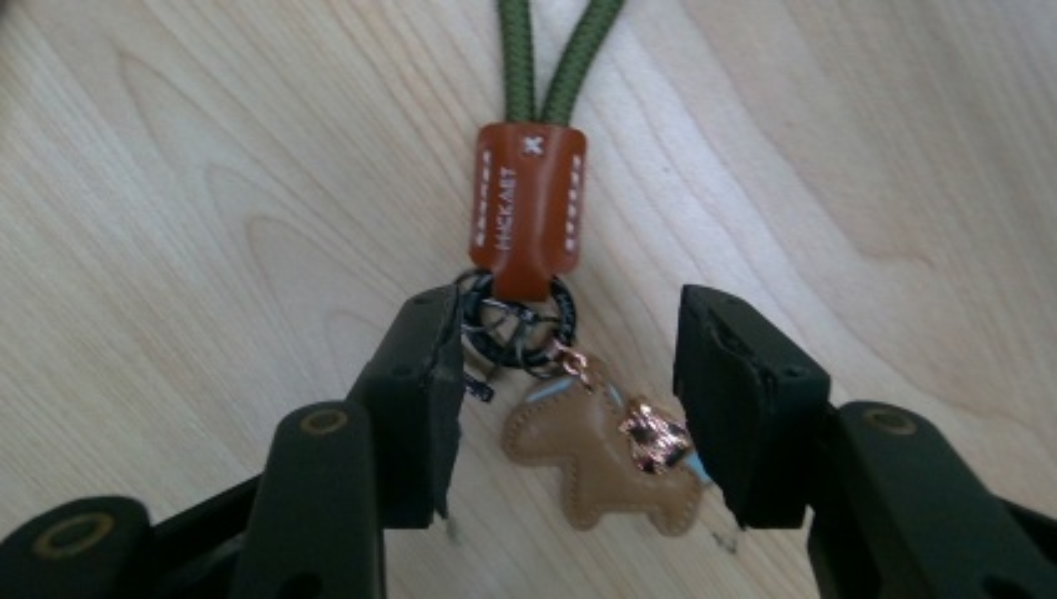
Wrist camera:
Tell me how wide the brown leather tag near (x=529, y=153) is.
2.4 centimetres

